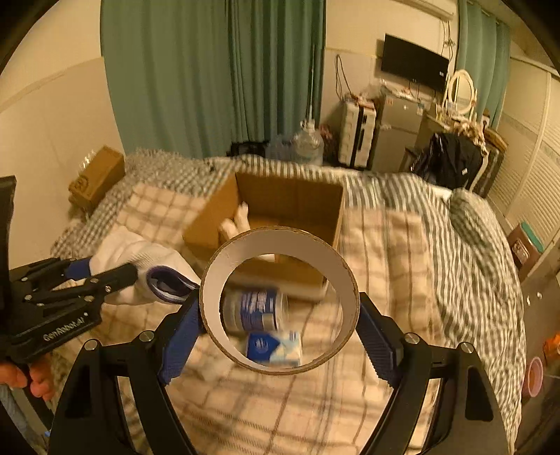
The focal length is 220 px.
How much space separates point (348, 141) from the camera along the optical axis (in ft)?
5.650

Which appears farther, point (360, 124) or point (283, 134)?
point (283, 134)

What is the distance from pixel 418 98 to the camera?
5.046 ft

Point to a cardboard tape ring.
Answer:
(336, 273)

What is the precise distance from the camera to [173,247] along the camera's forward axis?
0.420 meters

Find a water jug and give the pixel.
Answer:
(308, 140)

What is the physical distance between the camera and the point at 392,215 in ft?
1.300

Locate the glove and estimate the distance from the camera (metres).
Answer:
(139, 259), 0.154 metres

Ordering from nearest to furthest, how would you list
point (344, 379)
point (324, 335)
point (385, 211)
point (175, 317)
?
point (175, 317)
point (344, 379)
point (324, 335)
point (385, 211)

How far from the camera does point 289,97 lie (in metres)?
1.910

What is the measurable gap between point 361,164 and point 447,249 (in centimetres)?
170.8

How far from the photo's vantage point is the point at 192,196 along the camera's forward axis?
0.507 metres

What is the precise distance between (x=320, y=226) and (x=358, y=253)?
0.098 metres

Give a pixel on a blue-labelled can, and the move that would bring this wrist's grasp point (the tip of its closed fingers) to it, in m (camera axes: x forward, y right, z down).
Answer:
[255, 308], offset (0.152, -0.034, 0.063)

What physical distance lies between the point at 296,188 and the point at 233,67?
210.4cm

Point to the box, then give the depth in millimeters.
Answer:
(210, 224), 366 millimeters

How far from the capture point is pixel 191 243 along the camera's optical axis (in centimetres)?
29.7

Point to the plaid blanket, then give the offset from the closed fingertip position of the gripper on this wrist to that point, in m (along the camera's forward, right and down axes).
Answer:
(384, 245), offset (0.253, 0.201, -0.017)

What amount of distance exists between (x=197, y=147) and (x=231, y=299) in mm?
1557

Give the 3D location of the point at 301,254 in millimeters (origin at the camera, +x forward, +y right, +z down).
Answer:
(134, 13, 12)

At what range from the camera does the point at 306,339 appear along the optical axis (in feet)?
0.941

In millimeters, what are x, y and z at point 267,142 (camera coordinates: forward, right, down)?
(2270, -132, -1035)

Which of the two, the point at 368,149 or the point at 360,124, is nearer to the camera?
the point at 360,124
